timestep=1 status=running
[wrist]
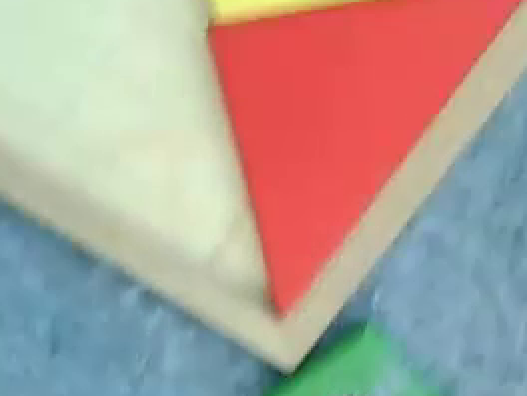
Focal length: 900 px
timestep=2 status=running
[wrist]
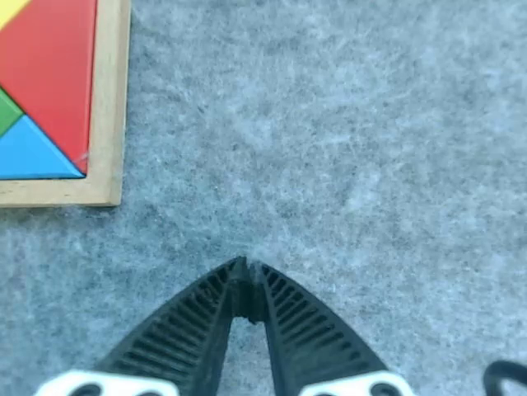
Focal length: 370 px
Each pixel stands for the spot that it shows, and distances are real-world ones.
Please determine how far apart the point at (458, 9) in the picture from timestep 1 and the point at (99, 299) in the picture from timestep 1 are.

108 mm

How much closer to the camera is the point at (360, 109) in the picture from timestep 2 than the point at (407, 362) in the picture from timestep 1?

75 mm

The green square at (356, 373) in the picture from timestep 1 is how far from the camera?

209 mm

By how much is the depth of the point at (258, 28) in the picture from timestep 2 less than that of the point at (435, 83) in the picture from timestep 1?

36 mm

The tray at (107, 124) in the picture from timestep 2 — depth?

138 mm

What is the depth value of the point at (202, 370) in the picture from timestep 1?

224 mm

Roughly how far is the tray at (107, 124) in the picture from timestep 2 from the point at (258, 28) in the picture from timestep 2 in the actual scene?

69 mm

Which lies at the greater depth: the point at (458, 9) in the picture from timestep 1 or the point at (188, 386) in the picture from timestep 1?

the point at (188, 386) in the picture from timestep 1

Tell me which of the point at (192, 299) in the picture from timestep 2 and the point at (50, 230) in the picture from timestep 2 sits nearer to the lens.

the point at (192, 299) in the picture from timestep 2

